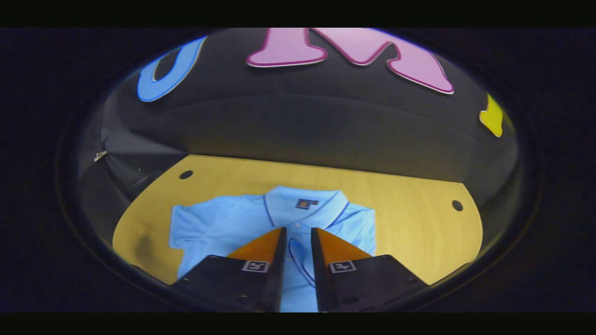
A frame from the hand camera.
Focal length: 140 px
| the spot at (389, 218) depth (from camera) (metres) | 0.25 |
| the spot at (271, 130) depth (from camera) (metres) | 0.30 |
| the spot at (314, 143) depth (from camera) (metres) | 0.31 |
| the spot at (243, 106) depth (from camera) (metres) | 0.24 |
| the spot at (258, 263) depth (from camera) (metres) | 0.07 |
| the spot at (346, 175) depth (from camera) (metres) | 0.36 |
